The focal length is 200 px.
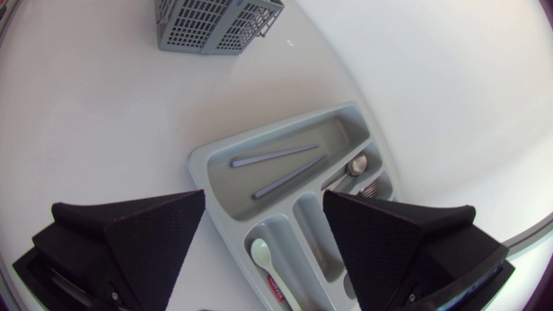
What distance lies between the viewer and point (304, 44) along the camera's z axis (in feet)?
1.638

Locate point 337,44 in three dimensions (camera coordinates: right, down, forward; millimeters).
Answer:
(222, -391, 629)

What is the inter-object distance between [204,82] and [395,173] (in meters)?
0.636

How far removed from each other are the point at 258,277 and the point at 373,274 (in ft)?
0.469

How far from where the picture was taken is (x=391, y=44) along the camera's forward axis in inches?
20.10

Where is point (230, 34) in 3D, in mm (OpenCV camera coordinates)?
(-63, -168, 244)

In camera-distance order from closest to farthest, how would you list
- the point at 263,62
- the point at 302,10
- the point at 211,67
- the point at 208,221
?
the point at 208,221 < the point at 211,67 < the point at 263,62 < the point at 302,10

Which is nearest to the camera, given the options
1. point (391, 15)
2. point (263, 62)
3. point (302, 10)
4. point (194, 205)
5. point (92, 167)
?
point (194, 205)

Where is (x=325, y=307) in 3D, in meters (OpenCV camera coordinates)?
(0.068, 0.205, 0.212)

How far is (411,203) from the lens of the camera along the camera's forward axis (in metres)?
0.637

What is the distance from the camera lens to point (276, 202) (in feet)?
0.698

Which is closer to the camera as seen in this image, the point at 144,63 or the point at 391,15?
the point at 144,63

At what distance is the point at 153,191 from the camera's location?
170 mm

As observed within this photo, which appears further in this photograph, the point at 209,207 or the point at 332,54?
the point at 332,54

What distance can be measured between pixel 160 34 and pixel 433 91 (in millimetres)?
707

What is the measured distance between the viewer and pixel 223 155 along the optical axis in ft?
0.707

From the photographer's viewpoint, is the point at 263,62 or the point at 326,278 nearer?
the point at 326,278

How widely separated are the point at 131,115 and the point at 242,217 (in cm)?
16.2

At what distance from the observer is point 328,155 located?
0.364 metres

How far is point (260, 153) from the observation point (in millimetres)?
271

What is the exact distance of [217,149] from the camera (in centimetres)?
19.2

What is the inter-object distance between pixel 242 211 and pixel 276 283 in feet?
0.325

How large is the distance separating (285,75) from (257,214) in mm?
283
